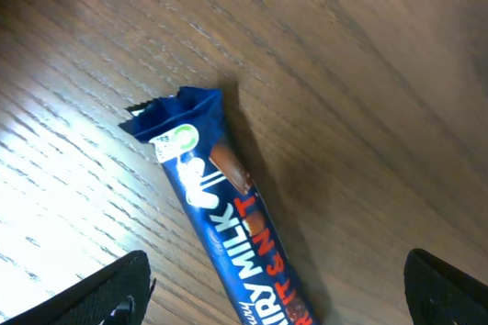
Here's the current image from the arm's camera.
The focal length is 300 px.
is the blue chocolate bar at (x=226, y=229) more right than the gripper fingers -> nope
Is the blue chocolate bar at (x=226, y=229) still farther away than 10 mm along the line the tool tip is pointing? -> yep
